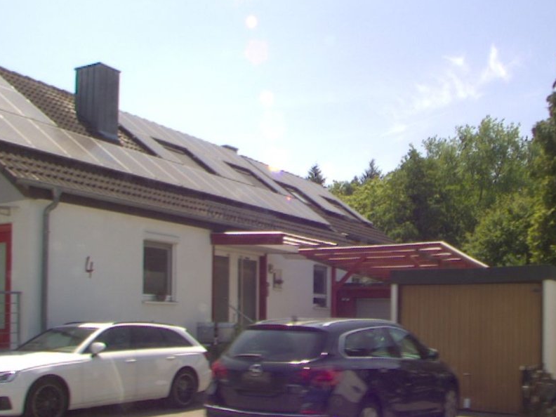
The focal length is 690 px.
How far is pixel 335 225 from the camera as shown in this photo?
2389 centimetres

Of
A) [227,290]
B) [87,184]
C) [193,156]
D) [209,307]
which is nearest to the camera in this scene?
[87,184]

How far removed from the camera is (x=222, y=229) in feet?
53.9

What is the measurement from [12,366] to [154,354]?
2502mm

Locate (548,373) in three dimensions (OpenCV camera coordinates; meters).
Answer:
(4.38, 2.54, 10.74)

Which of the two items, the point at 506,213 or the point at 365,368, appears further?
the point at 506,213

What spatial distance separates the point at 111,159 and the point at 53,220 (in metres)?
2.78

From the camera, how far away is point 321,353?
6.98 metres

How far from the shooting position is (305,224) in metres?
20.8

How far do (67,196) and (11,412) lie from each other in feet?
14.6

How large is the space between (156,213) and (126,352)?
430cm

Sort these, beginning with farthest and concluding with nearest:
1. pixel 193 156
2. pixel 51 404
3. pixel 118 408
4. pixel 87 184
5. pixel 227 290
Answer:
pixel 193 156 → pixel 227 290 → pixel 87 184 → pixel 118 408 → pixel 51 404

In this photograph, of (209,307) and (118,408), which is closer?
(118,408)

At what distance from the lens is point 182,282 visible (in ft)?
50.1

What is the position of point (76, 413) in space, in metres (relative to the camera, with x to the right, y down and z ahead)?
(-3.09, 3.03, 10.41)

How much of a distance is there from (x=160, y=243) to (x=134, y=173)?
156 centimetres

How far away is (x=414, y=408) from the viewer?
27.1 feet

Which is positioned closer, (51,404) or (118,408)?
(51,404)

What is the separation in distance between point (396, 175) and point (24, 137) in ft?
227

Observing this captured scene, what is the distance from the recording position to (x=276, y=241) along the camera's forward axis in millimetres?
15309

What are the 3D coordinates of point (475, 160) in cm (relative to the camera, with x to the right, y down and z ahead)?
(2271, -523, 7940)

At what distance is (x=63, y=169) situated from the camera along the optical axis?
1306cm

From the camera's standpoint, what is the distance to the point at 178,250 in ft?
50.2
